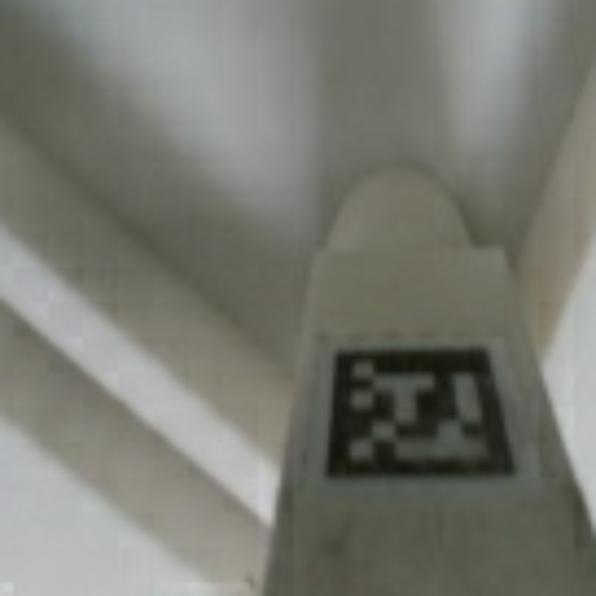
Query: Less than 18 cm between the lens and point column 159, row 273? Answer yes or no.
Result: Yes.
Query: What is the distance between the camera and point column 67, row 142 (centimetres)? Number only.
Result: 13.5
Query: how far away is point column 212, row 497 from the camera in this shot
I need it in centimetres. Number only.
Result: 13.0
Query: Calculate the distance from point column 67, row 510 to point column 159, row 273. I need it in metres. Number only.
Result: 0.028
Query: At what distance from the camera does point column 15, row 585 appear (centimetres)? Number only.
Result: 12.8
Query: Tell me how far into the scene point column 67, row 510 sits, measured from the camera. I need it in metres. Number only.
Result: 0.124
